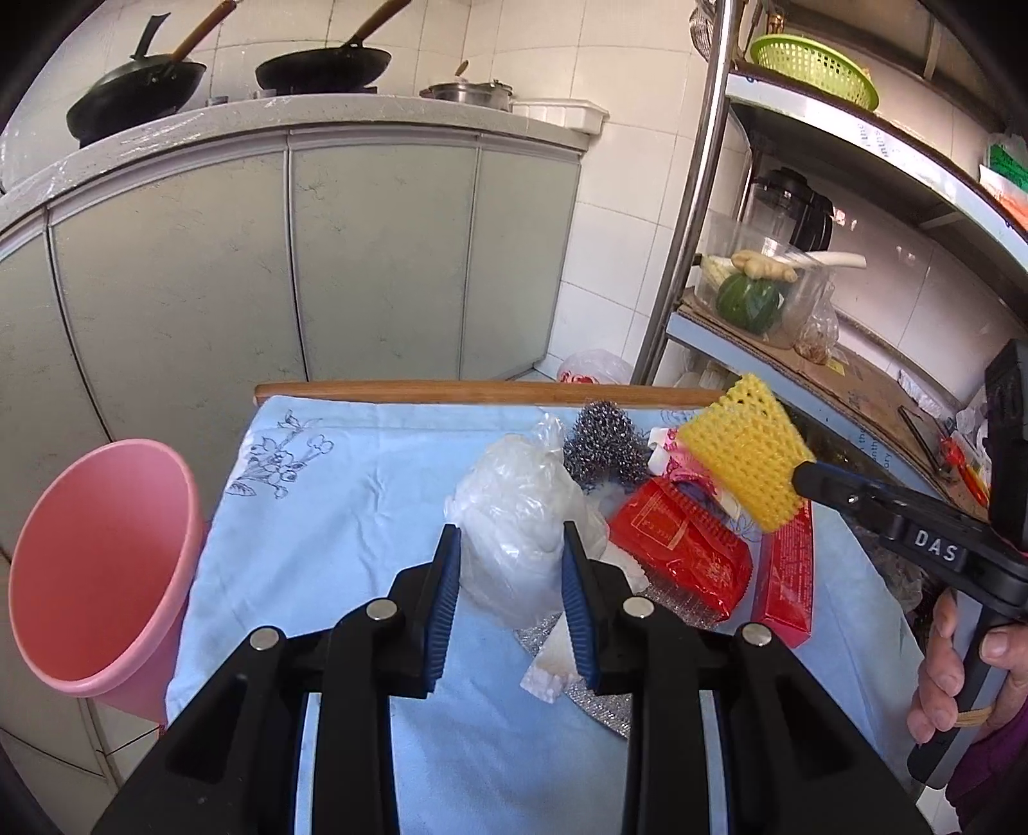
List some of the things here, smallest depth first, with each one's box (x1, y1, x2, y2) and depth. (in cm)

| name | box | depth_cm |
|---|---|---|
| red box | [752, 500, 814, 649] | 19.2 |
| red plastic packet | [610, 478, 752, 619] | 21.0 |
| clear plastic container | [695, 213, 829, 349] | 44.6 |
| white plastic tray | [513, 98, 610, 136] | 72.1 |

